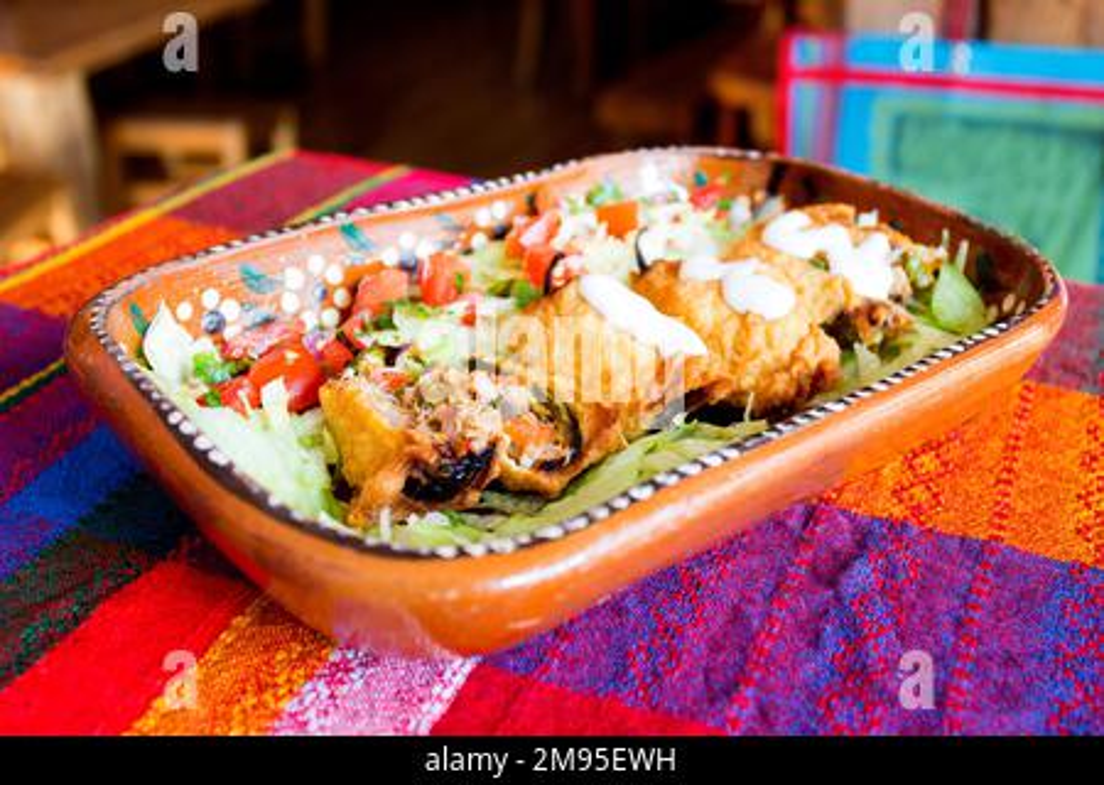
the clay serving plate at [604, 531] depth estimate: 0.514 m
